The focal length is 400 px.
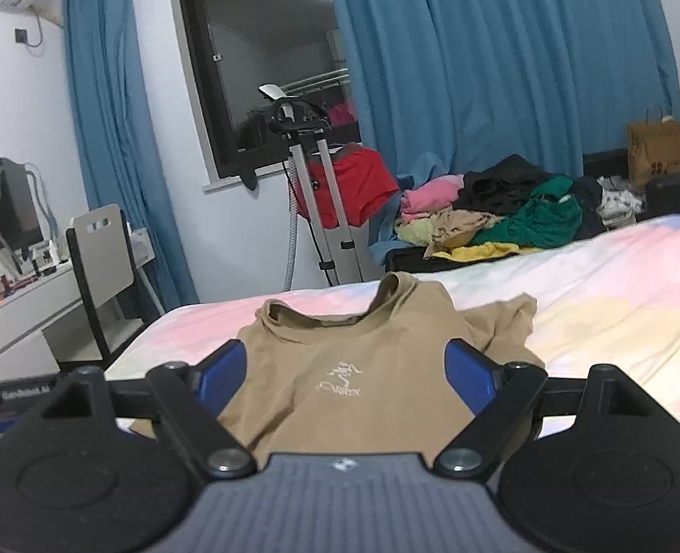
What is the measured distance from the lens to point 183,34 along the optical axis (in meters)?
1.67

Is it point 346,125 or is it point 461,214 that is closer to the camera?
point 461,214

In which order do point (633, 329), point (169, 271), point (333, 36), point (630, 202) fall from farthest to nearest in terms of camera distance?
point (169, 271) > point (333, 36) > point (630, 202) > point (633, 329)

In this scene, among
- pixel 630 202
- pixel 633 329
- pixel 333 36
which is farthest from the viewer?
pixel 333 36

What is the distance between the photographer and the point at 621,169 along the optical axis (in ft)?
4.68

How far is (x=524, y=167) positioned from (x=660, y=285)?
3.786 feet

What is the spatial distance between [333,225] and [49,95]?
1.74 metres

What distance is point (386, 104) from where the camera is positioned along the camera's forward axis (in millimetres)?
1559

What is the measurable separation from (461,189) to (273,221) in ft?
2.96

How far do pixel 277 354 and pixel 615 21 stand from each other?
1.96 meters

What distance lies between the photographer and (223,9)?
1.67m

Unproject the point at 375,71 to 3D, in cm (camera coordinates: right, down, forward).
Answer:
(14.8, -86.4, 151.3)

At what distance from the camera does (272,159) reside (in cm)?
182.9

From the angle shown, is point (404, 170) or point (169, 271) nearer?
point (404, 170)

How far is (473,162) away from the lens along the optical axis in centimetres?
160.1

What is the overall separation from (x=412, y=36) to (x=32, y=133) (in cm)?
189.3

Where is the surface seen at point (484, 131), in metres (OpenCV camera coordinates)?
(0.625, -0.623, 1.554)

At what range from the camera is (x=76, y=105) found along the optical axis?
1692 millimetres

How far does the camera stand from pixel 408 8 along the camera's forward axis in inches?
54.51

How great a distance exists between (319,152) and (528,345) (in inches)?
42.96

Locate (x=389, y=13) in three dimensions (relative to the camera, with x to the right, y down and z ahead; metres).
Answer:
(0.208, -1.107, 1.397)

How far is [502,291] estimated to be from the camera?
0.59 m

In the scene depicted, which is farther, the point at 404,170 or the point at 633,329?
the point at 404,170
